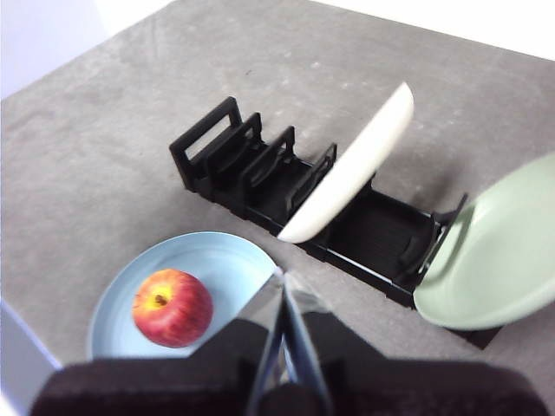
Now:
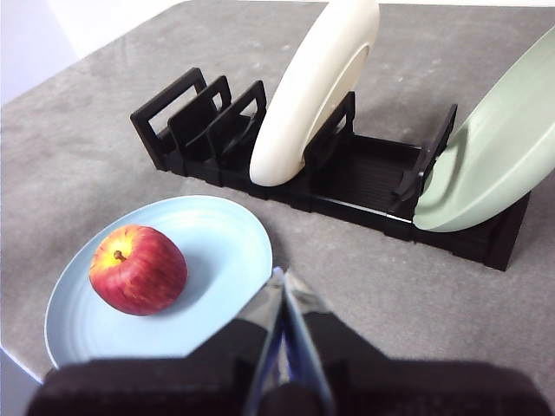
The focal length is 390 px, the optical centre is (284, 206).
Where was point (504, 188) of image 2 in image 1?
[492, 321]
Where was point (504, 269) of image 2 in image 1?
[483, 348]
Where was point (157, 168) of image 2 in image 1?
[186, 188]
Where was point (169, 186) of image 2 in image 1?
[197, 210]
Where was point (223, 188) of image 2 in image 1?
[246, 221]
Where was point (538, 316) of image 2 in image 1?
hidden
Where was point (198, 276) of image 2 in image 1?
[220, 310]
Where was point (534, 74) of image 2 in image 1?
[541, 184]
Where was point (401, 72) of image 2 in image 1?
[422, 118]
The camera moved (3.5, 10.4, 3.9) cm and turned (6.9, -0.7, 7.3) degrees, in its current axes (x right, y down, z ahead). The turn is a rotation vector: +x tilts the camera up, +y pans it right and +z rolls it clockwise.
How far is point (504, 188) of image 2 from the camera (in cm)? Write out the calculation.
Match in image 1: (492, 321)
Lens distortion: small
Corrected for the turn = (492, 321) rotated by (-6.9, 0.7, -7.3) degrees = (523, 345)
Shift in y = 345 - 188 = 157 px
Pixels from centre = 345 - 206 = 139 px
Depth = (focal length × move down - pixels from centre × move ahead) / shift = (390 × 10.4 - 139 × 3.9) / 157 = (4056 - 542.1) / 157 = 3513.9 / 157 = 22.4 cm
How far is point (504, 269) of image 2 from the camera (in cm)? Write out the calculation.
Match in image 1: (483, 348)
Lens distortion: small
Corrected for the turn = (483, 348) rotated by (-6.9, 0.7, -7.3) degrees = (520, 376)
Shift in y = 376 - 269 = 107 px
Pixels from centre = 376 - 206 = 170 px
Depth = (focal length × move down - pixels from centre × move ahead) / shift = (390 × 10.4 - 170 × 3.9) / 107 = (4056 - 663) / 107 = 3393 / 107 = 31.7 cm
